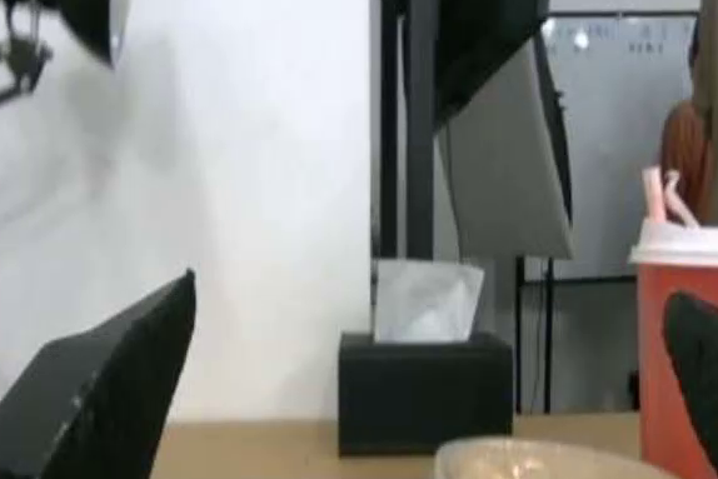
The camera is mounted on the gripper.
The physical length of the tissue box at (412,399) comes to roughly 19.2 cm.
